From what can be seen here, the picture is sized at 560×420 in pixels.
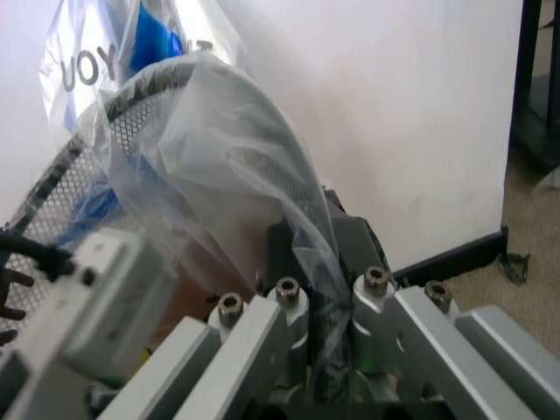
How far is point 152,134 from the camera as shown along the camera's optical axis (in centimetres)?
14.9

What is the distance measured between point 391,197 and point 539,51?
2.857ft

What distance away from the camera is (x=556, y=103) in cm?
70.7

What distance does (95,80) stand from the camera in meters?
0.340

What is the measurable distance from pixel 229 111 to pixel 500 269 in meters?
0.658

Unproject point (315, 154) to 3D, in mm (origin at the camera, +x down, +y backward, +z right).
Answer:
(-70, -463, 63)

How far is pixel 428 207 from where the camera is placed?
527 mm

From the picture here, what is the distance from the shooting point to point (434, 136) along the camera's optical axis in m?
0.481

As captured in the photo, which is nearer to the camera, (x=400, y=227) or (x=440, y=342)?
(x=440, y=342)

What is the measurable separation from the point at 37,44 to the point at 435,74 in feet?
1.859

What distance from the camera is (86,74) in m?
0.339

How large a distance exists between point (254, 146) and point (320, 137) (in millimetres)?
349

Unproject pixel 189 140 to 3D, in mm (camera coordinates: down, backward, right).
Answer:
(-24, -128, -40)

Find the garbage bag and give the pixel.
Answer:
[227, 150]

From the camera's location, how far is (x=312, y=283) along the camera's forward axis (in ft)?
0.322

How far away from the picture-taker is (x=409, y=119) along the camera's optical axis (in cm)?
46.4

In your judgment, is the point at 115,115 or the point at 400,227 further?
the point at 400,227

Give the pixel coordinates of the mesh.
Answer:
(65, 184)

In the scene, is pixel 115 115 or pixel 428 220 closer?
pixel 115 115
